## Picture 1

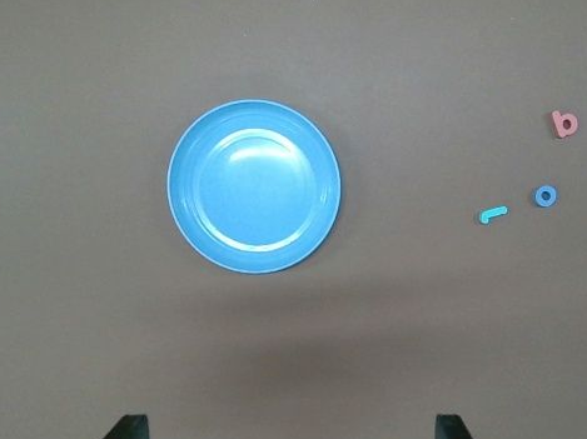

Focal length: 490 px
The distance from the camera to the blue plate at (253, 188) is 0.579 m.
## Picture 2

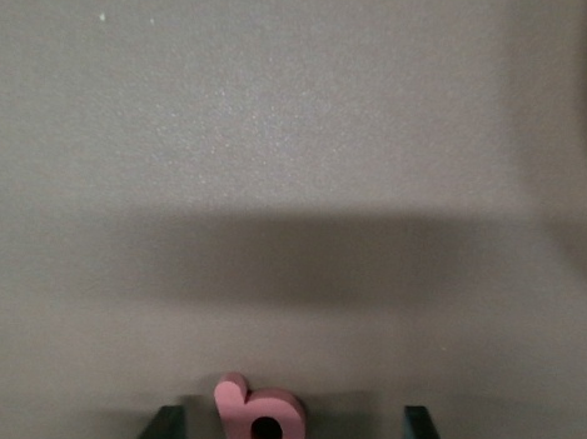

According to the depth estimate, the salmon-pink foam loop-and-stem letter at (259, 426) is 0.162 m from the camera.
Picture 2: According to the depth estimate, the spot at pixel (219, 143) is 0.156 m from the camera.
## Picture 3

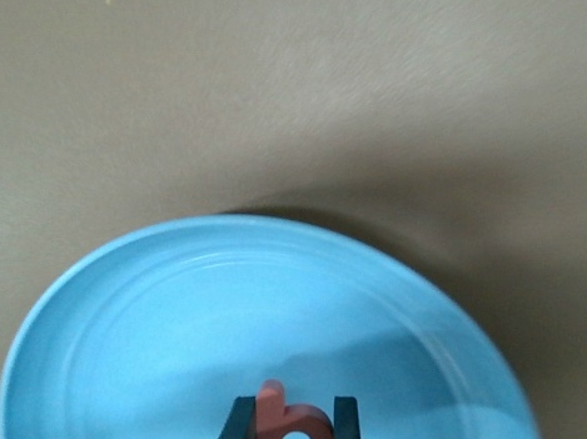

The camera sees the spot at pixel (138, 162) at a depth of 0.178 m.
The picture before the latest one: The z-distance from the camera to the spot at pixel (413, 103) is 0.154 m.
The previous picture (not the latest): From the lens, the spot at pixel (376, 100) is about 0.154 m away.
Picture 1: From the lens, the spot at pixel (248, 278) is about 0.592 m away.
